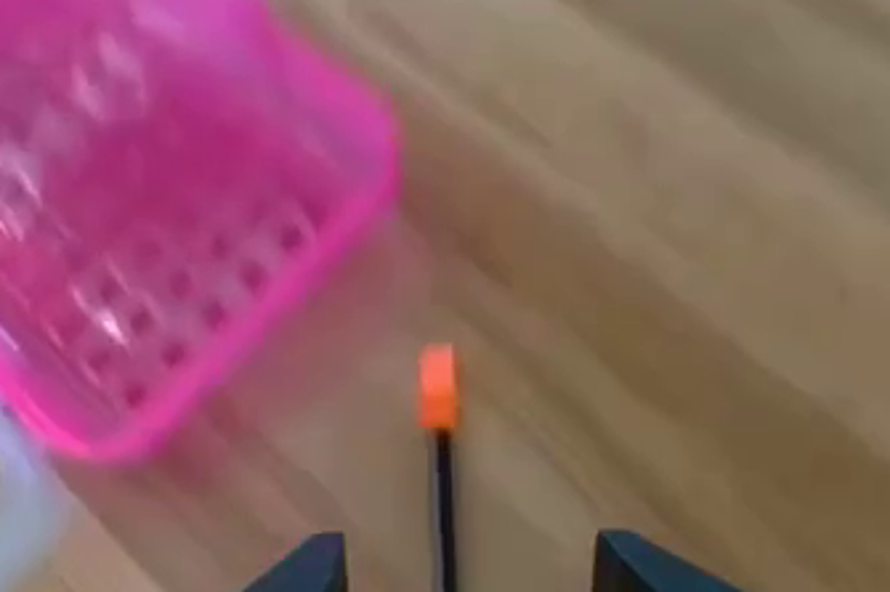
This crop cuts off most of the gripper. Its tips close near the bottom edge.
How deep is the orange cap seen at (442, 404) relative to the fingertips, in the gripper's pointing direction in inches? 5.4 inches.
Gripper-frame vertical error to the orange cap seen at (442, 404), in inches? Down by 1.0 inches.
